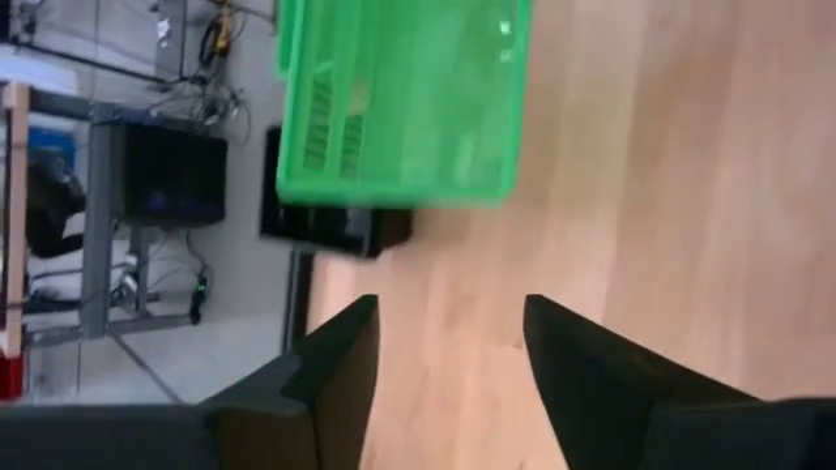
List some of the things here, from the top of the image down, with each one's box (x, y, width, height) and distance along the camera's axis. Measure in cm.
metal frame rack: [0, 82, 199, 277], 167.4 cm
black box: [260, 127, 153, 131], 39.8 cm
blue object: [29, 128, 47, 40], 203.1 cm

